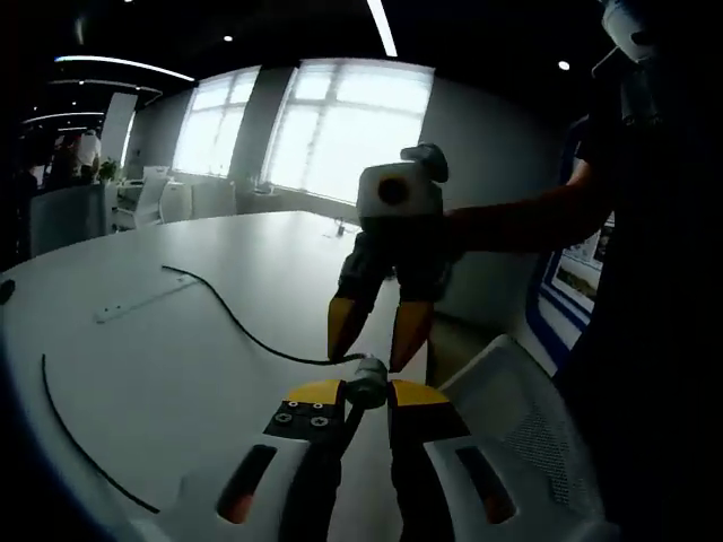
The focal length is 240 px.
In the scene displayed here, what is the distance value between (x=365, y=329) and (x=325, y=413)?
46.2 centimetres

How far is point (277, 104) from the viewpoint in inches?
97.91

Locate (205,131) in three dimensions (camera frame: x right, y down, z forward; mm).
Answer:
(-2867, -2542, 3001)

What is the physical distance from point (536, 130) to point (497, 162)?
63.6 centimetres

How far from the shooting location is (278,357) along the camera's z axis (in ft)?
1.218

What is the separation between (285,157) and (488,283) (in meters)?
2.811

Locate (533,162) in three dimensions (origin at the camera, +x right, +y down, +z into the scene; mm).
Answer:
(1660, -1099, 1736)

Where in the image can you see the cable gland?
(364, 385)

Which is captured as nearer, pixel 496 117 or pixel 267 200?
pixel 496 117

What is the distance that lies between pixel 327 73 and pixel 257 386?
3.348 m

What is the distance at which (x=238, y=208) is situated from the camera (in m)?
2.256

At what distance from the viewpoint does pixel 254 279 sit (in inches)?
24.01

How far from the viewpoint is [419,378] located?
407 mm

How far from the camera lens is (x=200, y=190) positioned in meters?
1.456

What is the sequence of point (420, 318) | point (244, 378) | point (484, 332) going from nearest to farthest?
point (420, 318)
point (244, 378)
point (484, 332)

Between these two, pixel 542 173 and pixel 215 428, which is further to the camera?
pixel 542 173

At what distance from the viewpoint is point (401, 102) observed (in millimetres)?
2093

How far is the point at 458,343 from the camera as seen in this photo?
7.052 ft
